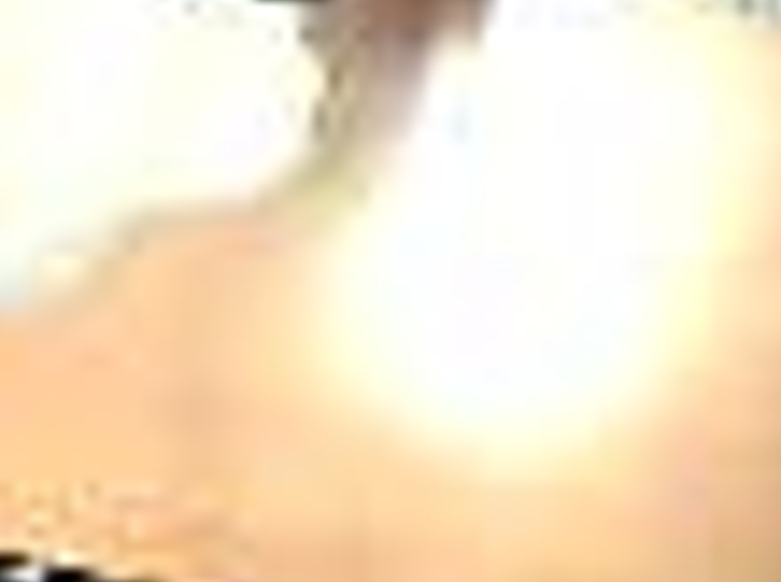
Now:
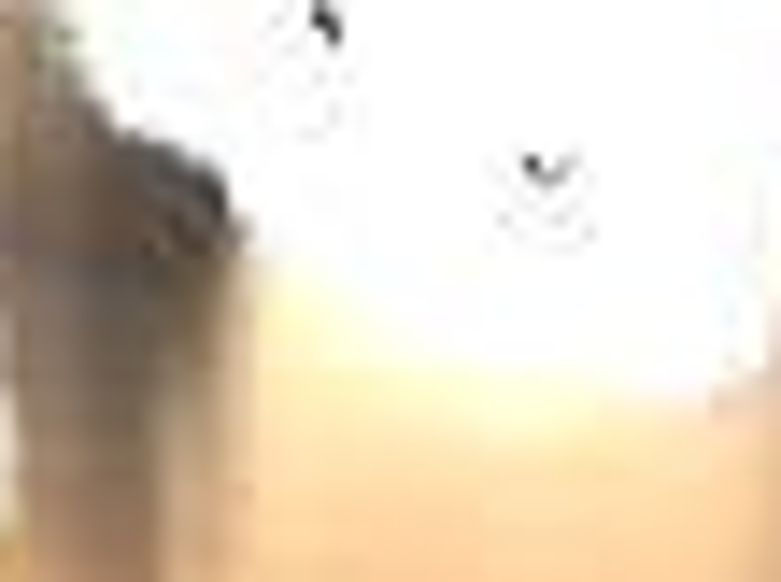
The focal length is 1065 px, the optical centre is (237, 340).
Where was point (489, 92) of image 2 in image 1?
out of view
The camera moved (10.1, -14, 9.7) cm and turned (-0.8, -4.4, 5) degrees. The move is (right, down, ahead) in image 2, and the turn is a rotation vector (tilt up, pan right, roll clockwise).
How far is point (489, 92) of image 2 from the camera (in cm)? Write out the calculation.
Match in image 1: out of view, so can't triangulate
Depth ≈ 14.9 cm
